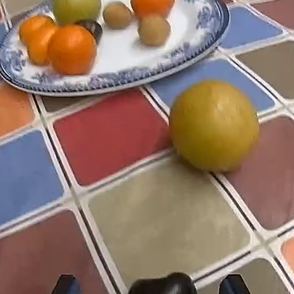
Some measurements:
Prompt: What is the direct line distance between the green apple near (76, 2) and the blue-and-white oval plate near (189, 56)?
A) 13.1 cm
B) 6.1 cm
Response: A)

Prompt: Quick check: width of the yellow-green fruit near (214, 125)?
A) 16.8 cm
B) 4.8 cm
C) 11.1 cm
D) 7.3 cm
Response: B)

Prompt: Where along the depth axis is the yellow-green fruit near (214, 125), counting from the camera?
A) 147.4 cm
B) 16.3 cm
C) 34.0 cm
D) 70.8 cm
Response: B)

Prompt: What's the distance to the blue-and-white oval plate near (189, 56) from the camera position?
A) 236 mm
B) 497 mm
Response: A)

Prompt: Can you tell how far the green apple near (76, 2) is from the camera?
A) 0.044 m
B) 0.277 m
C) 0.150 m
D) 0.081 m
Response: B)

